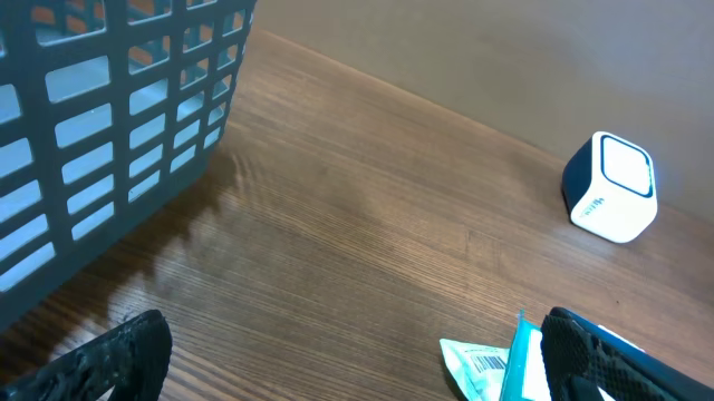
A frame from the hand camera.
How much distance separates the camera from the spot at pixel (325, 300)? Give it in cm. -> Looks like 26.9 centimeters.
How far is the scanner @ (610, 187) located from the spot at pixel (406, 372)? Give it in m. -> That's roughly 0.352 meters.
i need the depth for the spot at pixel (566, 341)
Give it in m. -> 0.083 meters or so.
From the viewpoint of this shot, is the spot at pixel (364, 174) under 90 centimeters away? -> yes
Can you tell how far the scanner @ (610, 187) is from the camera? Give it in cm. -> 43.1 centimeters, roughly.
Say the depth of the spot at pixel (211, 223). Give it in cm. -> Close to 28.4 centimeters.
